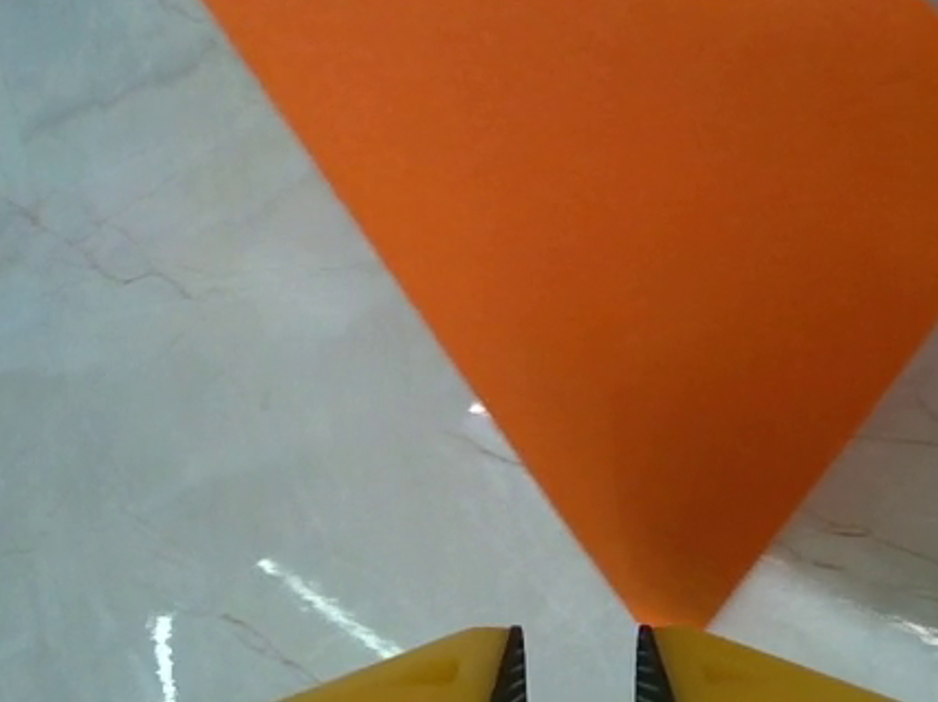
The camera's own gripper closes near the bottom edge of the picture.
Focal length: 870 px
[request] How far ahead of the fingertips, along the gripper's axis, is the orange sheet at pixel (x=677, y=166)? Report lengths in centimetres. Roughly is fine.
[reply] roughly 4 cm
[request] Where's the orange sheet at pixel (x=677, y=166) relative to the claw, left or right?
[reply] right
